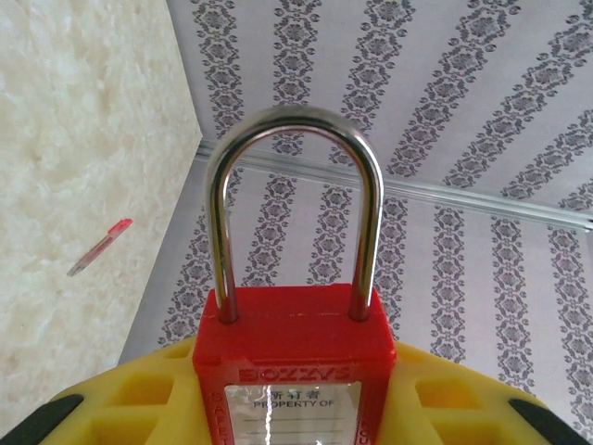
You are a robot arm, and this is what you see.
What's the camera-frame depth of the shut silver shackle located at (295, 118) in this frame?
60 millimetres.
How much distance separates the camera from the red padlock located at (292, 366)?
69 millimetres.
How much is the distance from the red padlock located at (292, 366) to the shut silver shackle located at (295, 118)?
45 millimetres.
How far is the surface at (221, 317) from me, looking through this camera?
76 millimetres.
